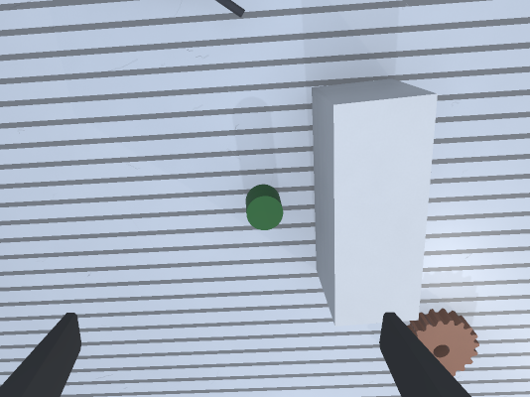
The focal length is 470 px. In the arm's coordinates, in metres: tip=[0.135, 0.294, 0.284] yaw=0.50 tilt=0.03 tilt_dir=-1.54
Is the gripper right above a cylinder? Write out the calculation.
Cylinder: pixel (263, 207)
Going straight down, the gripper lands at: (233, 153)
Offset right in the image ≈ 0.018 m
Offset up in the image ≈ -0.027 m
Image right, in the arm's axes = (cos(yaw), sin(yaw)) = (cos(0.50), sin(0.50)) = (0.878, 0.479)
Image up, in the arm's axes = (-sin(yaw), cos(yaw)) = (-0.479, 0.878)
Move = offset right × image right + offset up × image up = 0.018 × (0.878, 0.479) + (-0.027) × (-0.479, 0.878) = (0.029, -0.015) m
New position = tip + move = (0.135, 0.294) + (0.029, -0.015) = (0.164, 0.279) m
Length of the move = √(0.029² + (-0.015)²) = 0.033 m
Lined up (within 0.02 m)? 0.033 ≥ 0.02, so no
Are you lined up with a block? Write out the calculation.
Block: pixel (371, 197)
Going straight down, the gripper lands at: (233, 153)
Offset right in the image ≈ 0.068 m
Offset up in the image ≈ -0.005 m
Image right, in the arm's axes = (cos(yaw), sin(yaw)) = (cos(0.50), sin(0.50)) = (0.878, 0.479)
Image up, in the arm's axes = (-sin(yaw), cos(yaw)) = (-0.479, 0.878)
Move = offset right × image right + offset up × image up = 0.068 × (0.878, 0.479) + (-0.005) × (-0.479, 0.878) = (0.062, 0.028) m
New position = tip + move = (0.135, 0.294) + (0.062, 0.028) = (0.197, 0.322) m
Length of the move = √(0.062² + 0.028²) = 0.068 m
Lined up (within 0.02 m)? 0.068 ≥ 0.02, so no
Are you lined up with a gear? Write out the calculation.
Gear: pixel (447, 337)
Going straight down, the gripper lands at: (233, 153)
Offset right in the image ≈ 0.149 m
Offset up in the image ≈ -0.126 m
Image right, in the arm's axes = (cos(yaw), sin(yaw)) = (cos(0.50), sin(0.50)) = (0.878, 0.479)
Image up, in the arm's axes = (-sin(yaw), cos(yaw)) = (-0.479, 0.878)
Move = offset right × image right + offset up × image up = 0.149 × (0.878, 0.479) + (-0.126) × (-0.479, 0.878) = (0.191, -0.039) m
New position = tip + move = (0.135, 0.294) + (0.191, -0.039) = (0.326, 0.255) m
Length of the move = √(0.191² + (-0.039)²) = 0.195 m
Lined up (within 0.02 m)? 0.195 ≥ 0.02, so no
